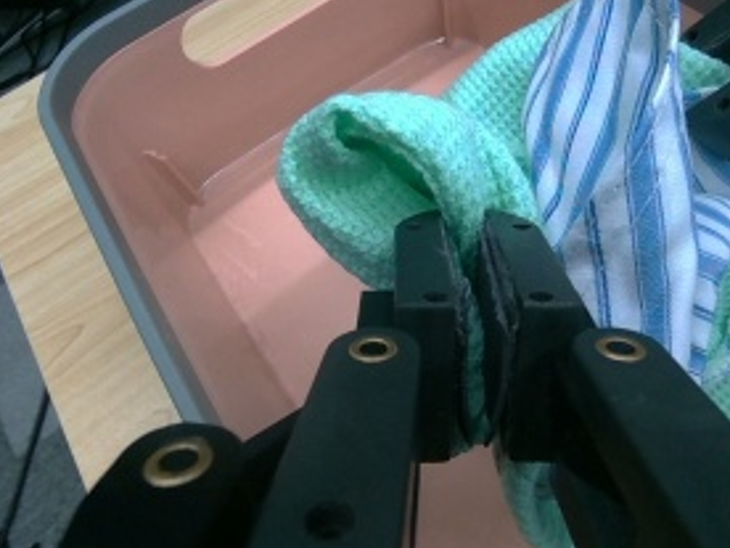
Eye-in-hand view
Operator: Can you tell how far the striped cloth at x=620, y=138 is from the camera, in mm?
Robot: Roughly 101 mm.
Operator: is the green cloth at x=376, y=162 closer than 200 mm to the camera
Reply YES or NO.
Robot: YES
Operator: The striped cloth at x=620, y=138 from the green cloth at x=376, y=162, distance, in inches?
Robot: About 2 in apart.
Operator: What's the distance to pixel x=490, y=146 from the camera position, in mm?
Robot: Roughly 108 mm.
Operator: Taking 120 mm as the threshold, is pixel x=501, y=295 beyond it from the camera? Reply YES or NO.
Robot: NO
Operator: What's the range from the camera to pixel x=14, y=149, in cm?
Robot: It's about 34 cm away.
